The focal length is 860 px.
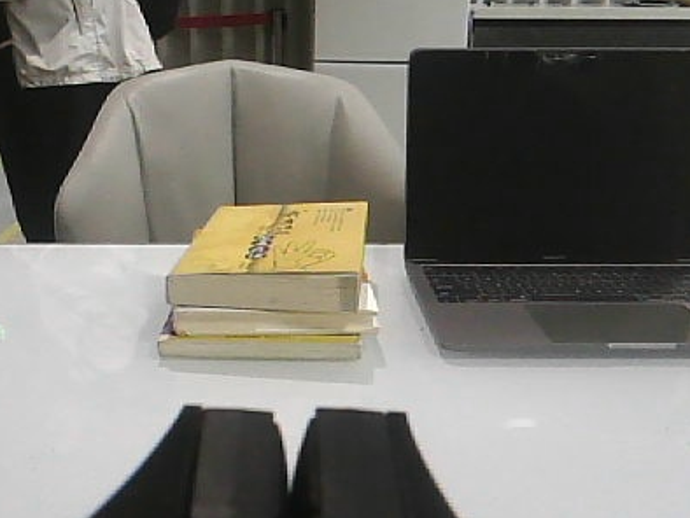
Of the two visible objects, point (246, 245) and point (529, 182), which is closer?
point (246, 245)

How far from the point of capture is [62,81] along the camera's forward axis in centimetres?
176.7

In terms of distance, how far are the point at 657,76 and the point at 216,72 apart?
0.620 meters

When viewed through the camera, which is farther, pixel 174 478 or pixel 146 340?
pixel 146 340

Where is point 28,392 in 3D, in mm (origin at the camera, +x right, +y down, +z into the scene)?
(-221, 94, 589)

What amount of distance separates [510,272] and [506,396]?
252 millimetres

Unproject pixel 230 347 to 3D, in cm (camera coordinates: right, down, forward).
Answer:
(-8.7, 6.7, 64.8)

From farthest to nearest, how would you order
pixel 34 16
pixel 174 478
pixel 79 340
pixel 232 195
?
pixel 34 16
pixel 232 195
pixel 79 340
pixel 174 478

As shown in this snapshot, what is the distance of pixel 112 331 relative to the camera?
2.294 feet

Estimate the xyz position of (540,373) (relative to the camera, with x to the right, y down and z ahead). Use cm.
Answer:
(14.3, 8.4, 63.9)

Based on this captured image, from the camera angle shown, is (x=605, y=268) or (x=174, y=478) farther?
(x=605, y=268)

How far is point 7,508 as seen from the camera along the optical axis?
456 mm

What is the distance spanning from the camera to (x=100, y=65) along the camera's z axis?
178.3cm

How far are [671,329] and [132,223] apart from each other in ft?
2.323

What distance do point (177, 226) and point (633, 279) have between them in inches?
24.69

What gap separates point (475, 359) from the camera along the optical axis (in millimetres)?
657

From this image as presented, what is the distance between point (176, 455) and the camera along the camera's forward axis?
10.1cm

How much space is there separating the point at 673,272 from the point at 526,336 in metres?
0.244

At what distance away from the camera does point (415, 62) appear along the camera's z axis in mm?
829

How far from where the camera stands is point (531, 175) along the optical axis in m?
0.855

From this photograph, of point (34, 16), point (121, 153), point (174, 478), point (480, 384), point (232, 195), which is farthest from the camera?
point (34, 16)

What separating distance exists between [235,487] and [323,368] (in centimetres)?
54.6

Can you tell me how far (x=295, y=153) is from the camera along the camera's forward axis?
1212 mm
